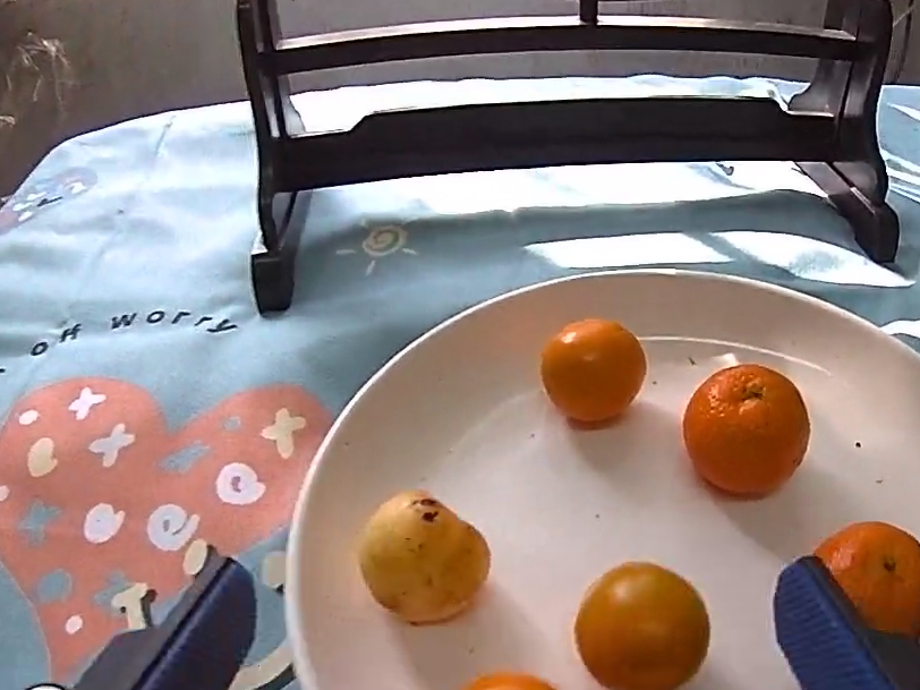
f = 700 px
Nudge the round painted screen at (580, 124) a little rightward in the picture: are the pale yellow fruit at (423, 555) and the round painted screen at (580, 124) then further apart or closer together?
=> further apart
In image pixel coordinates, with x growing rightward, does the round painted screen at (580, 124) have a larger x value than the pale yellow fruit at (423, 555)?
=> yes
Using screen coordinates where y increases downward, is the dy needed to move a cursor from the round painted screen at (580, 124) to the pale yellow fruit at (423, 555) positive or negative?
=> positive
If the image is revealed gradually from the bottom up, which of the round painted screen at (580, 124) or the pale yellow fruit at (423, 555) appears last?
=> the round painted screen
